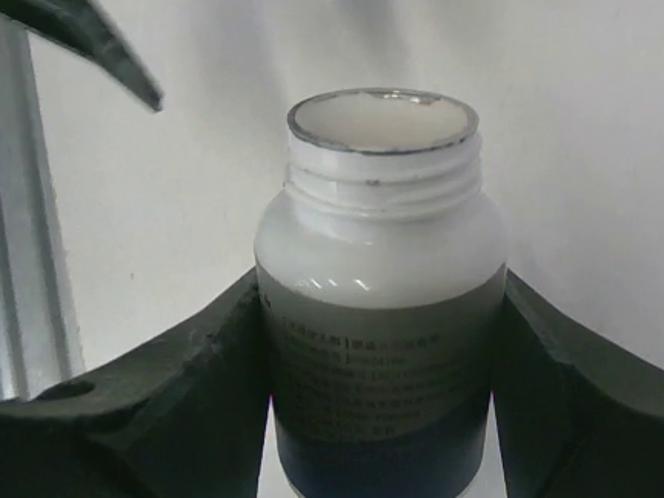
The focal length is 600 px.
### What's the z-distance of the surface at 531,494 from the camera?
103 millimeters

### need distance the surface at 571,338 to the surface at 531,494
29 millimeters

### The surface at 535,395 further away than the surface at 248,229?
no

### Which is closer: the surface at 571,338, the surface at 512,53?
the surface at 571,338

